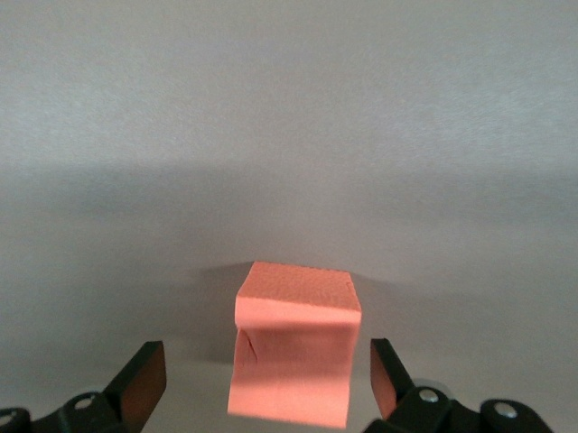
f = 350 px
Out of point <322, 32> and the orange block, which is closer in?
orange block
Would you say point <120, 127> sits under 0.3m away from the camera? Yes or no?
Yes
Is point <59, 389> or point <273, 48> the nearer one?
point <273, 48>
